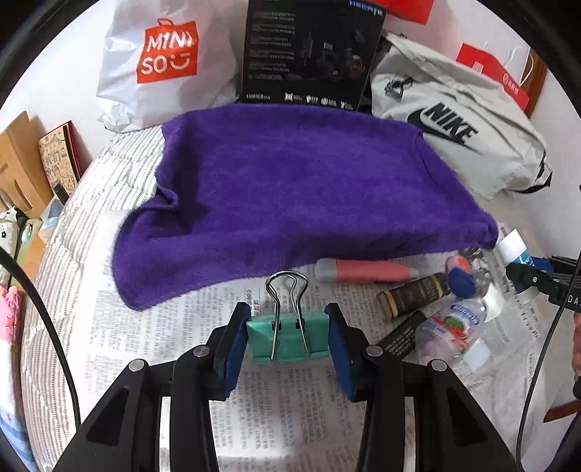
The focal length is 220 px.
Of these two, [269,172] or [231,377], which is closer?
[231,377]

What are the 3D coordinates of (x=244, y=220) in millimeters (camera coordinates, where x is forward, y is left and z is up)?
(177, 34, 26)

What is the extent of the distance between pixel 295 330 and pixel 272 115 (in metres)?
0.256

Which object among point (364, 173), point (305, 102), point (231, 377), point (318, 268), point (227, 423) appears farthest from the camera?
point (305, 102)

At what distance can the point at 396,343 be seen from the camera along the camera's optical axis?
131 millimetres

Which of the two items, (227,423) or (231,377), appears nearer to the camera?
(231,377)

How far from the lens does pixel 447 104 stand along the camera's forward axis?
0.232m

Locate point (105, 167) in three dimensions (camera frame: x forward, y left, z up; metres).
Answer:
(0.209, 0.246, 0.114)

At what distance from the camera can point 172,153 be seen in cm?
17.4

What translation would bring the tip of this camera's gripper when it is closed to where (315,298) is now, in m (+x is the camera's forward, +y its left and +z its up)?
(0.024, -0.020, 0.002)

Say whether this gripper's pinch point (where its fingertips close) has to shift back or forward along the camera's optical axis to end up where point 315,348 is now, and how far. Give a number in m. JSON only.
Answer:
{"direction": "back", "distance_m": 0.024}

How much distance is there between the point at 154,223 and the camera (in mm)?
129

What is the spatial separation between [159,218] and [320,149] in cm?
19.7

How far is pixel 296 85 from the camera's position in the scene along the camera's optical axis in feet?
0.964

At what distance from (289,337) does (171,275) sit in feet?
0.294

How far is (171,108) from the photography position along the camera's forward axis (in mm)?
242

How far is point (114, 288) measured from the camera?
5.28 inches

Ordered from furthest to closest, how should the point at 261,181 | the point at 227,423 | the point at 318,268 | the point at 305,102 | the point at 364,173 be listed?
the point at 305,102, the point at 364,173, the point at 261,181, the point at 318,268, the point at 227,423

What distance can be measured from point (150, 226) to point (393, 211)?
8.43 inches

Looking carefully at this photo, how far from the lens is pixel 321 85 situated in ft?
0.964

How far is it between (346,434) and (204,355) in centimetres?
10.4

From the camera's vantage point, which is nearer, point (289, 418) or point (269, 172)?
point (289, 418)

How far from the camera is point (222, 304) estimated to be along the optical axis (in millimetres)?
144

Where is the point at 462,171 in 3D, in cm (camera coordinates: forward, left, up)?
(27.9, -30.2, 14.0)

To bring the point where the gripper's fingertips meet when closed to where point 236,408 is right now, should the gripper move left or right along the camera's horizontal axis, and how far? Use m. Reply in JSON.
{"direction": "left", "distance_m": 0.030}

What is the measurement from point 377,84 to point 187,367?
0.454 metres

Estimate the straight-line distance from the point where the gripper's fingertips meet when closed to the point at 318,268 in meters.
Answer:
0.042
